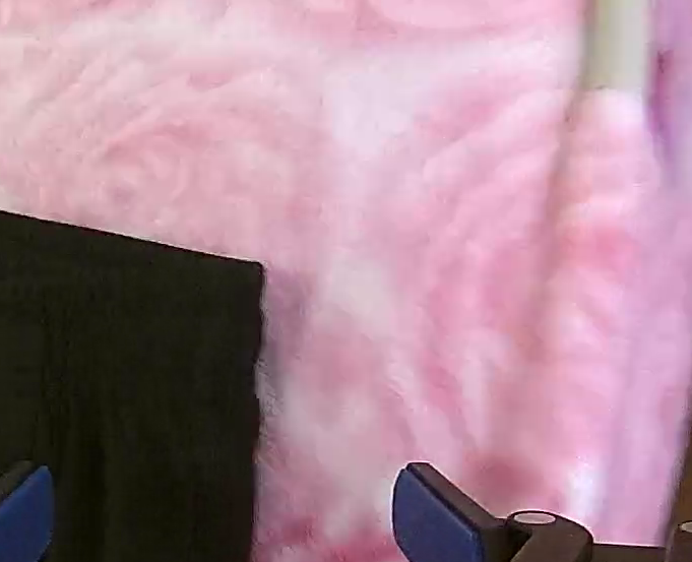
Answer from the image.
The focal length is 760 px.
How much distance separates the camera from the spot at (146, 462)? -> 18.8 centimeters.
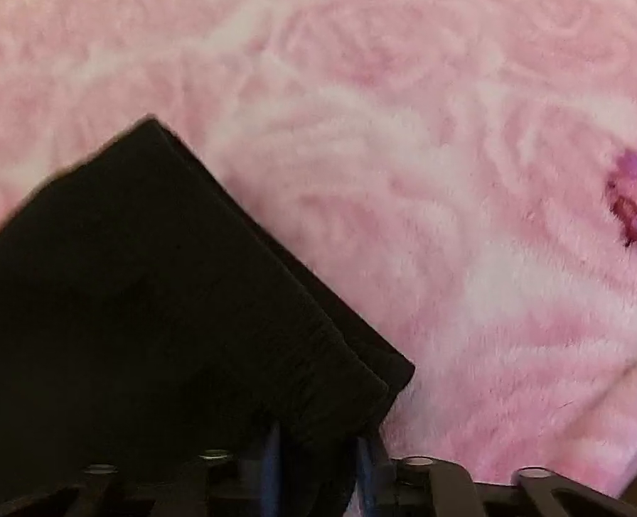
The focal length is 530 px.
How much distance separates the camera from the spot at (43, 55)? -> 39.2 centimeters.
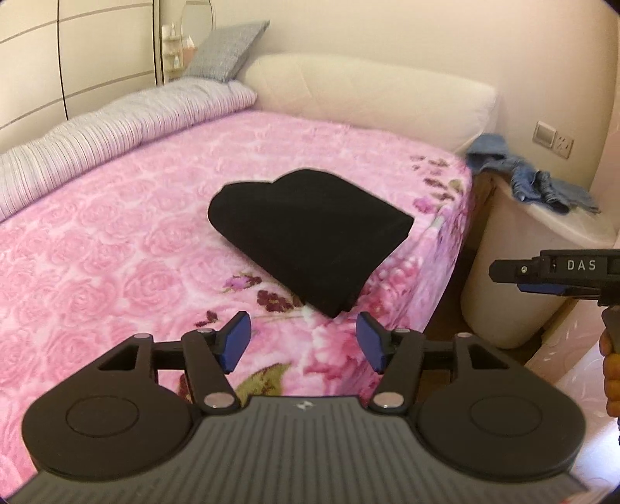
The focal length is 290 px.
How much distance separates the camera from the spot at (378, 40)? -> 97.3 centimeters.
